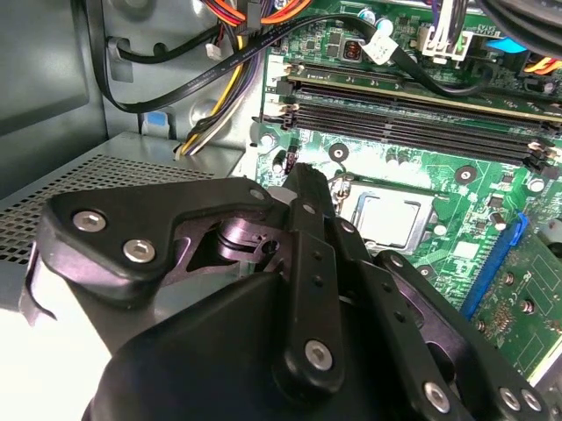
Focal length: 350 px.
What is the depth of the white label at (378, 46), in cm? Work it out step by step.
True size ≈ 1.3 cm
Edges: (371, 39), (390, 57)
Apparent size = √((390 − 371)² + (57 − 39)²) = 26 px
Depth = focal length × true size ÷ apparent size = 350 × 1.3 ÷ 26 = 17.5 cm
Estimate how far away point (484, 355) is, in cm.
8.9
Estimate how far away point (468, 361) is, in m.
0.089
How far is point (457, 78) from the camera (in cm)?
17.6
